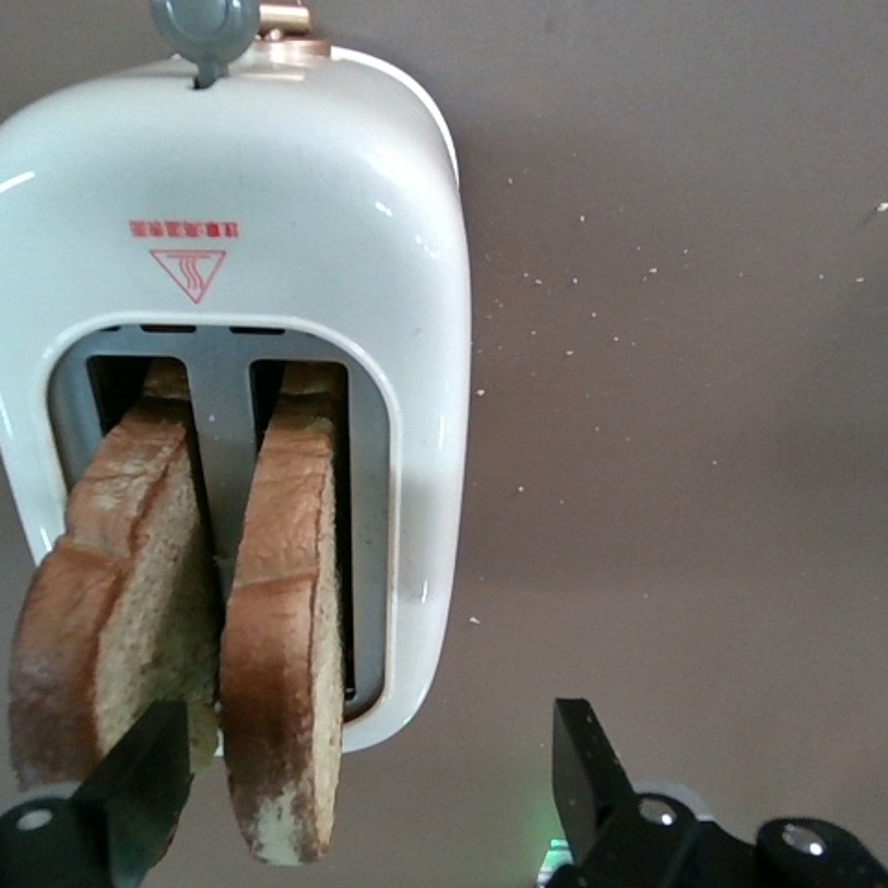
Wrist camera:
If you faced the camera, which of your ears, right or left, would be nearer to the toaster at (x=252, y=221)?

right

Trimming the picture strip by strip from its bottom, does the slice at (x=282, y=639) survive longer than the toaster at (x=252, y=221)?

no

